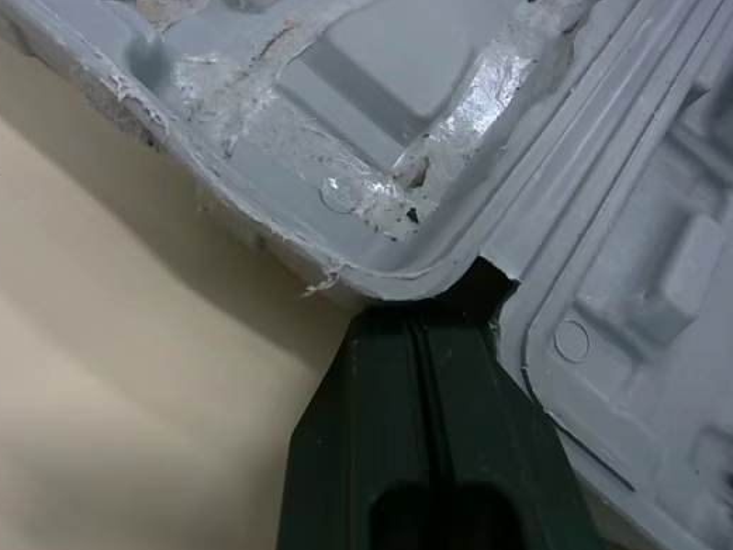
the surface at (197, 92) depth from viewpoint: 4 inches
lens-to-surface at (307, 13) distance: 4 inches
the surface at (418, 68) depth: 4 inches
the surface at (418, 68) to the surface at (607, 424) straight line: 3 inches
